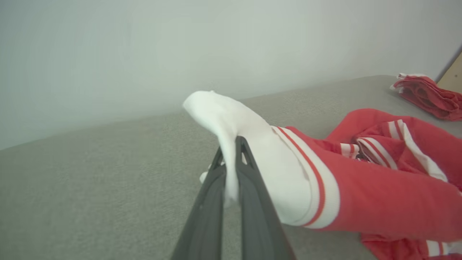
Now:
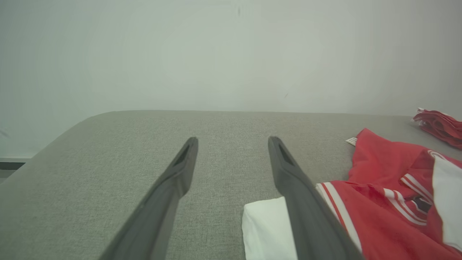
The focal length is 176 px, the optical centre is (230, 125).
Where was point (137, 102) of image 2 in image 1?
[46, 115]
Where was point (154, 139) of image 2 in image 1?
[62, 213]
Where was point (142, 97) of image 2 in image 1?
[51, 108]
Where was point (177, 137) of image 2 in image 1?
[100, 199]
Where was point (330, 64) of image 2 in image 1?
[299, 24]
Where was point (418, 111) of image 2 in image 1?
[400, 77]
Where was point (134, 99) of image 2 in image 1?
[39, 113]
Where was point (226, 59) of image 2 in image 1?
[162, 33]
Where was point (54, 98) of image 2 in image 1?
out of view
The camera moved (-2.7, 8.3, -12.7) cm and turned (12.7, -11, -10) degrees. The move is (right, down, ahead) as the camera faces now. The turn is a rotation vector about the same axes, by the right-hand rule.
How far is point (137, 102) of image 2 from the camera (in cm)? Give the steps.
Match in image 1: (46, 115)
Lens distortion: too large to triangulate
Depth by eye: about 58.7 cm
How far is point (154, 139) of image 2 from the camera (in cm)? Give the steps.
Match in image 1: (62, 213)
Lens distortion: too large to triangulate
Depth by eye: about 32.4 cm
